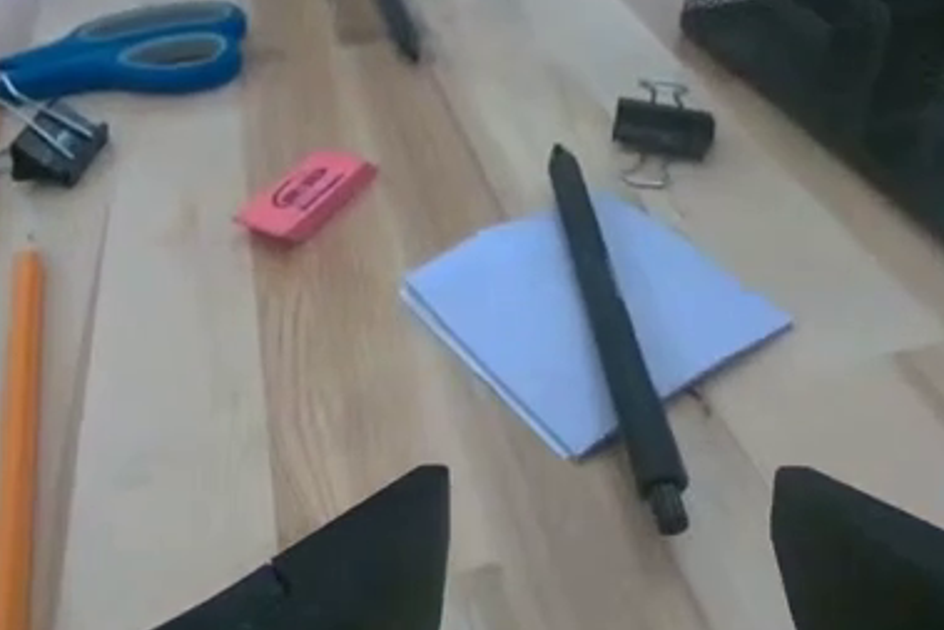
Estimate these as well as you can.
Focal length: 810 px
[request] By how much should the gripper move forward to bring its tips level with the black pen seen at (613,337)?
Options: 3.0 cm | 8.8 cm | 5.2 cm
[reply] 8.8 cm
